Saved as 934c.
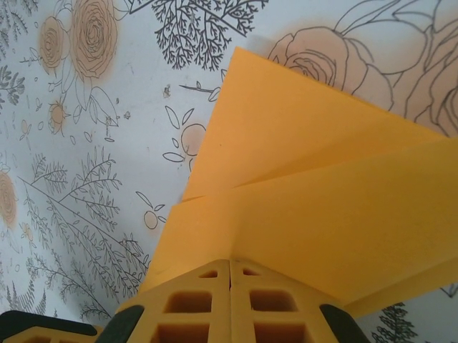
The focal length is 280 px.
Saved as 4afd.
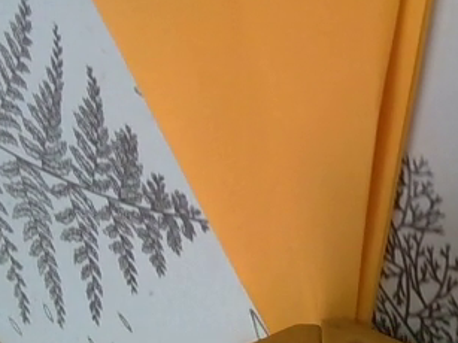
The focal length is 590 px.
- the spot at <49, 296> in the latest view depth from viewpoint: 6.3 inches.
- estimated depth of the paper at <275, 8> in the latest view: 3.3 inches.
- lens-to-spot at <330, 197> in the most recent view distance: 3.4 inches.
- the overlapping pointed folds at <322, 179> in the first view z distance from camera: 2.8 inches.
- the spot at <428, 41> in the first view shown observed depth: 2.3 inches.
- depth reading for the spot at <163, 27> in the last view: 4.0 inches.
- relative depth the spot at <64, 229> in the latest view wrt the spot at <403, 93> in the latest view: 2.8 inches.
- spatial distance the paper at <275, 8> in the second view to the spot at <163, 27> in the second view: 1.0 inches.
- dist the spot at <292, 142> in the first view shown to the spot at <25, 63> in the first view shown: 7.3 inches.
